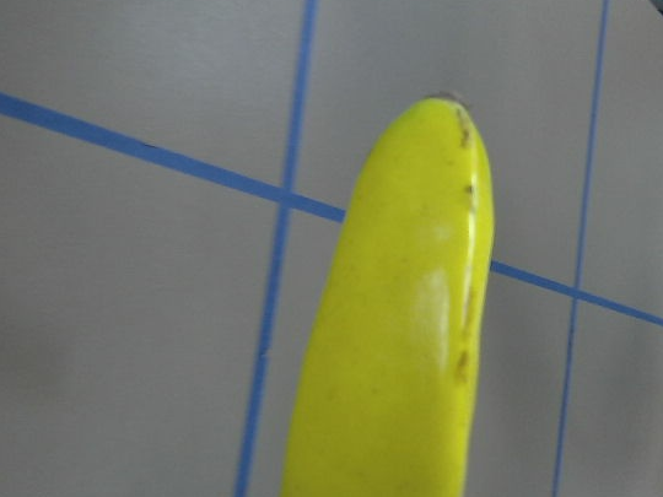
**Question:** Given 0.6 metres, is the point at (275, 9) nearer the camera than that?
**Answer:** Yes.

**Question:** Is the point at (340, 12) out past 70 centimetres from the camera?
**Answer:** No.

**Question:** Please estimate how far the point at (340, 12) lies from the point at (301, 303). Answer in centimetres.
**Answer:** ~20.7 centimetres

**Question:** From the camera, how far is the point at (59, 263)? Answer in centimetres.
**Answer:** 28.6 centimetres or so.

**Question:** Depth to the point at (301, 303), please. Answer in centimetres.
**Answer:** Approximately 38.5 centimetres.

